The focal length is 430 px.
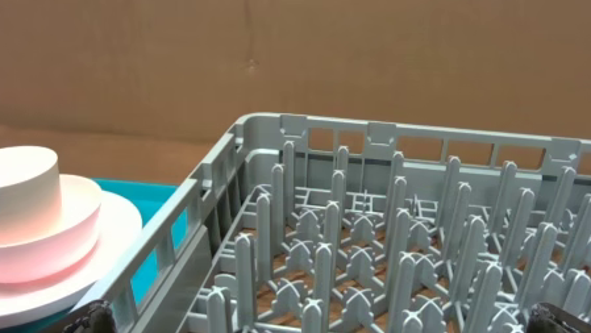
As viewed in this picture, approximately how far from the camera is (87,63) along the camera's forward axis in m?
0.633

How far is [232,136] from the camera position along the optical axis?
41.5cm

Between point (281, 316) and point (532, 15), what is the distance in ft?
1.512

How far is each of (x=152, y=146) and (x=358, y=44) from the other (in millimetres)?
329

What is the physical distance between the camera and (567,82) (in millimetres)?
530

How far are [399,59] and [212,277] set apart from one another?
0.366 meters

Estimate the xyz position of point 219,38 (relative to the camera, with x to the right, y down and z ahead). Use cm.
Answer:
(-10.2, -17.3, 58.4)

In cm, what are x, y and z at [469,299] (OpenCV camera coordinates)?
(13.7, 10.5, 32.8)

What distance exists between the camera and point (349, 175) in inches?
18.54

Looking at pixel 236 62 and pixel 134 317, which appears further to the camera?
pixel 236 62

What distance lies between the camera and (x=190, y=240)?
327 millimetres

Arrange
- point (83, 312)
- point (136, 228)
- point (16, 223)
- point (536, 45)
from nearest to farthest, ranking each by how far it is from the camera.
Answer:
1. point (83, 312)
2. point (16, 223)
3. point (136, 228)
4. point (536, 45)

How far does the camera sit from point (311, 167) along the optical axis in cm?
47.9

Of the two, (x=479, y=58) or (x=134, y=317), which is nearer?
(x=134, y=317)

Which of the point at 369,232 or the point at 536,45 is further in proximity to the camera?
the point at 536,45

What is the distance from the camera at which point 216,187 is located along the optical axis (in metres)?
0.380

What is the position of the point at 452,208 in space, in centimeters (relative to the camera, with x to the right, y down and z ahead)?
(15.8, 4.2, 42.1)

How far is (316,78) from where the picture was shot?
585mm

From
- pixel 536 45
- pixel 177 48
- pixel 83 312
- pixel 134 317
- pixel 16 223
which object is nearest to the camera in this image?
pixel 83 312

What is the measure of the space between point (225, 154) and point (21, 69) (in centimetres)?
44.9

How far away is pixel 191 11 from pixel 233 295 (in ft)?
1.310

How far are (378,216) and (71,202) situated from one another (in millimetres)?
290

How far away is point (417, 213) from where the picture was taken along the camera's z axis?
0.449 m
